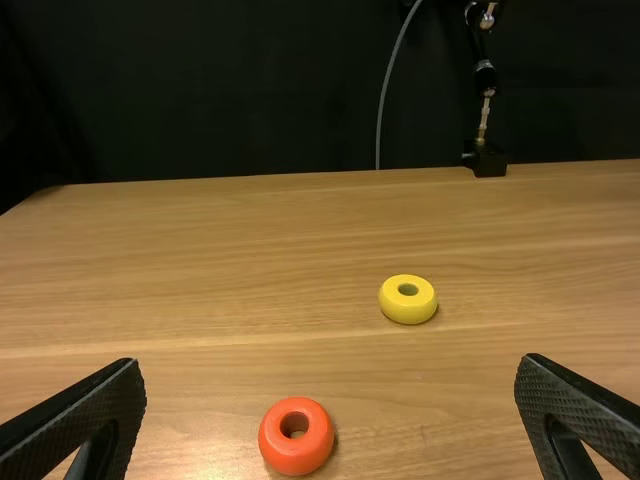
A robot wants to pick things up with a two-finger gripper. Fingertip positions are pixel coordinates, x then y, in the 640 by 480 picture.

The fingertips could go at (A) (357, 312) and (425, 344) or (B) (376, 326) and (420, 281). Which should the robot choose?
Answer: B

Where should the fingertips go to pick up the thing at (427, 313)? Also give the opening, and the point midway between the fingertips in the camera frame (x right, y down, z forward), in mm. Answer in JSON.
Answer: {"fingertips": [[365, 300], [449, 311]], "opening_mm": 69, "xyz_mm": [70, 57, 328]}

